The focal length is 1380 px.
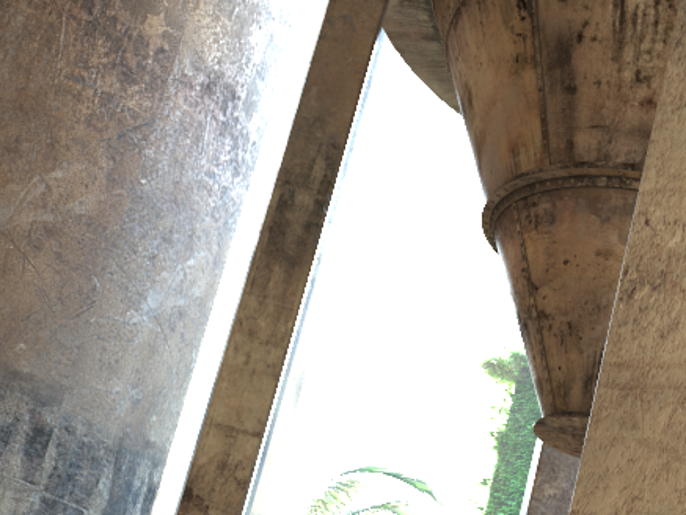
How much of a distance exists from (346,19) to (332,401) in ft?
55.2

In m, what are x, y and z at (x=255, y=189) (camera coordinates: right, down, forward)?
(-0.72, -0.55, 11.98)

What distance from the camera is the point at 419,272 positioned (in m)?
25.6

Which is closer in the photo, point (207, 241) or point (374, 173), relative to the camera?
point (207, 241)

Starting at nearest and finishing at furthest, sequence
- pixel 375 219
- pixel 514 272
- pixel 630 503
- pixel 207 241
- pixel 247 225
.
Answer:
pixel 630 503, pixel 514 272, pixel 207 241, pixel 247 225, pixel 375 219

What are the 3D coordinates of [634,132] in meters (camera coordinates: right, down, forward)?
(1.57, -0.67, 7.48)

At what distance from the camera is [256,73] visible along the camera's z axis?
1174cm

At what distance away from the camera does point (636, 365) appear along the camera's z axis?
4185 millimetres

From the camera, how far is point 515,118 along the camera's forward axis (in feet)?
26.2

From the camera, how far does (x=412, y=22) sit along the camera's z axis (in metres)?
9.50

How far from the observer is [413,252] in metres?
25.9

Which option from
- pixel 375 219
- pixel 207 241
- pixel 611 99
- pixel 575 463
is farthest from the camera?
pixel 375 219

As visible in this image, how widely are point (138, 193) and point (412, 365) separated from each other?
14.6 metres

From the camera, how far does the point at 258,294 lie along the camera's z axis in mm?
7835

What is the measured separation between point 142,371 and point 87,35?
2.41 metres

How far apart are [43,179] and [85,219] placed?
0.39 m

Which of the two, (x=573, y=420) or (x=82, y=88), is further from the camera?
(x=82, y=88)

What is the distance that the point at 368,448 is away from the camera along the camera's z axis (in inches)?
952

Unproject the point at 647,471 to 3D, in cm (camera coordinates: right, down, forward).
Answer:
(90, 63, 398)

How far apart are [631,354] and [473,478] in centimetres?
1949

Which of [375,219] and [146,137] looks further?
[375,219]

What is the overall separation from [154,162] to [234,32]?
4.68ft

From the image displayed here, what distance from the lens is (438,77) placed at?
1002 cm
